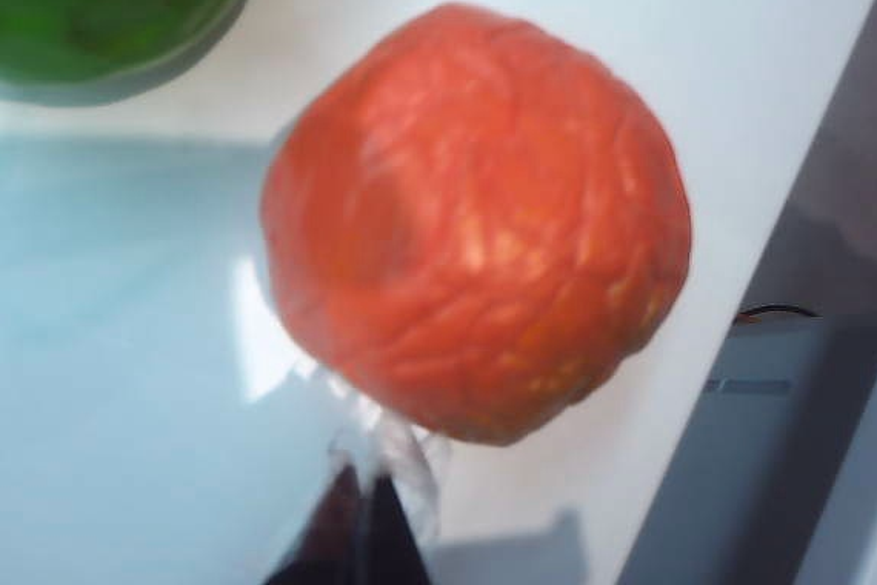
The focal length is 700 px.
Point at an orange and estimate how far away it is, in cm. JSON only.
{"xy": [476, 216], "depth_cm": 9.2}
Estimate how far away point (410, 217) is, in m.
0.094
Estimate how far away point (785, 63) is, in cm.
19.4
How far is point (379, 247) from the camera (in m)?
0.096
